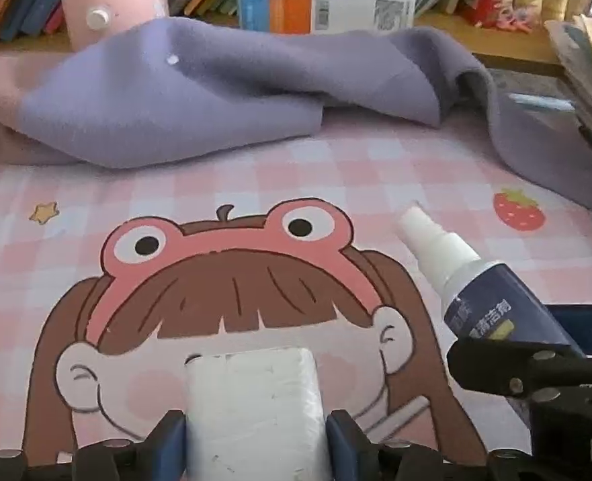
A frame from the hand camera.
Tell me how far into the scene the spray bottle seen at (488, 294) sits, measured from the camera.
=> 16.7 cm.
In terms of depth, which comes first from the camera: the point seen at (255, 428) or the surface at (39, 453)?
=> The point seen at (255, 428).
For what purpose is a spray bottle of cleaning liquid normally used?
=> It is normally used to apply cleaning liquid to surfaces so that they can be wiped clean.
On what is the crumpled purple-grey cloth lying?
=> The cloth is lying on the pink and white checked surface.
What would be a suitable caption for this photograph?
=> A robotic gripper is positioned at a white block above a pink checked surface with a cartoon girl printed on it.
